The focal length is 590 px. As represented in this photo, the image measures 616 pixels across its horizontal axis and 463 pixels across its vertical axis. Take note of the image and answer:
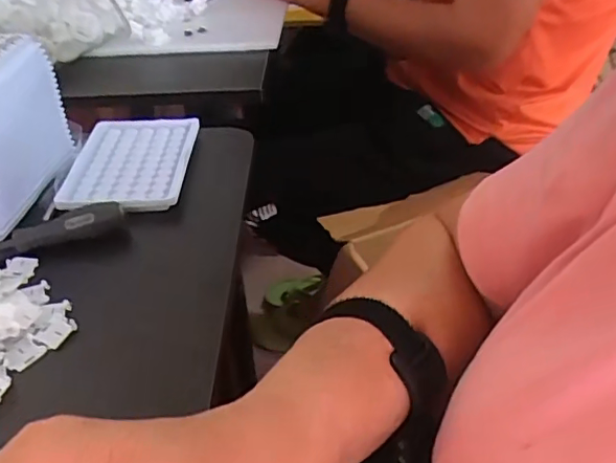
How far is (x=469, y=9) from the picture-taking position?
26.73 inches

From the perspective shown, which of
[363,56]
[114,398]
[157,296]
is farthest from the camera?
[363,56]

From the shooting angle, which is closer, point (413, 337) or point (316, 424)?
point (316, 424)

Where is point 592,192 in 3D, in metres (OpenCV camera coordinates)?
(0.117, -0.016, 0.250)

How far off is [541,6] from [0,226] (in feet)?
2.146

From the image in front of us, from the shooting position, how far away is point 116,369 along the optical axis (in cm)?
35.9

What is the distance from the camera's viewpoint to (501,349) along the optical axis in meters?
0.253

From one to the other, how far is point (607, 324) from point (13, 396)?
0.990ft

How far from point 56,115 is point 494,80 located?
0.553m

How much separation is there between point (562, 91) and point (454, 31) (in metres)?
0.240

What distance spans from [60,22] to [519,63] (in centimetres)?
56.4

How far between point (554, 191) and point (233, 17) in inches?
23.31

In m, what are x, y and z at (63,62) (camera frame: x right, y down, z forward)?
(-0.271, -0.187, 0.634)

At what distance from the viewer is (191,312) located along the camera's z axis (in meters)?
0.395

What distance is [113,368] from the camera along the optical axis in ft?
1.176

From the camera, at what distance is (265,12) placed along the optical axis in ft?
2.564

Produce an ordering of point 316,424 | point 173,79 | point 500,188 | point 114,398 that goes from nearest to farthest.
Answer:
point 316,424 < point 500,188 < point 114,398 < point 173,79

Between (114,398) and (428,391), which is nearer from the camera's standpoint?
(428,391)

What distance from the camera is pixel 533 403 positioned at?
21.3 cm

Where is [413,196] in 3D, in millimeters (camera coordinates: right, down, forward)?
(142, -47, 803)

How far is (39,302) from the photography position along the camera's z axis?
0.384 metres

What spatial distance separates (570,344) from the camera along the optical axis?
0.214 meters

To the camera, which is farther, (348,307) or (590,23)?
(590,23)
